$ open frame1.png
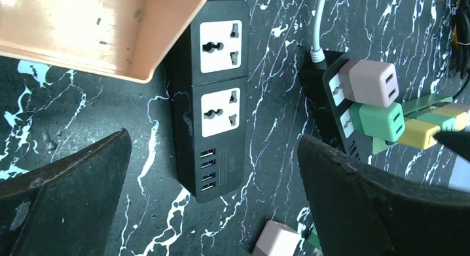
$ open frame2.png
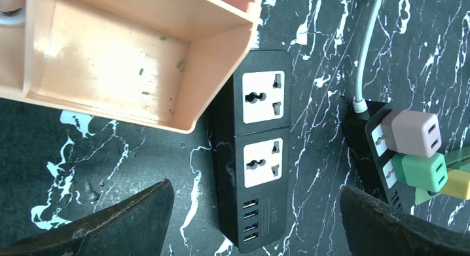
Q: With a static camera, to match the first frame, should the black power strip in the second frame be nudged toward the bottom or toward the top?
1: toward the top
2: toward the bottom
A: 1
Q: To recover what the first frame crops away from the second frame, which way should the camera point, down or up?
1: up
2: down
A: 1
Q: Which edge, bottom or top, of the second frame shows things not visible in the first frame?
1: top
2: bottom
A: 1
